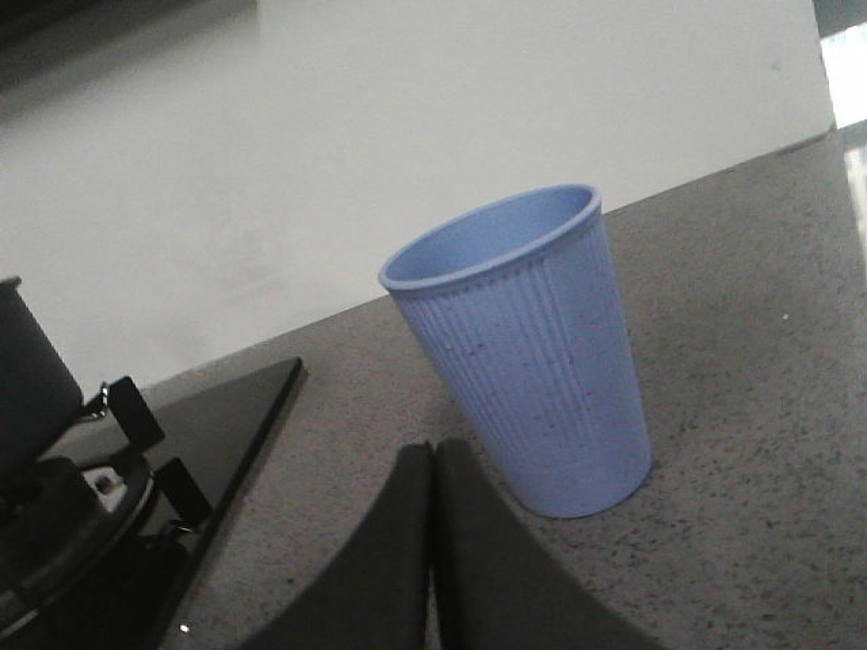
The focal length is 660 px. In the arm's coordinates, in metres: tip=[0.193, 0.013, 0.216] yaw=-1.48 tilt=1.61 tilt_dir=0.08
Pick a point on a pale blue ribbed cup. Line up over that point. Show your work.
Pale blue ribbed cup: pixel (522, 352)
Going straight down, the gripper lands: below the picture
Error right in the picture ≈ 0.020 m
Error up in the picture ≈ 0.089 m
Picture right, in the arm's axes = (cos(yaw), sin(yaw)) = (cos(-1.48), sin(-1.48)) = (0.091, -0.996)
Picture up, in the arm's axes = (-sin(yaw), cos(yaw)) = (0.996, 0.091)
Move = error right · picture right + error up · picture up = 0.020 · (0.091, -0.996) + 0.089 · (0.996, 0.091) = (0.090, -0.012) m
Target = tip + move = (0.193, 0.013) + (0.090, -0.012) = (0.283, 0.001) m
Distance to move = √(0.090² + (-0.012)²) = 0.091 m
Lined up to begin with (within 0.02 m)? 0.091 ≥ 0.02, so no
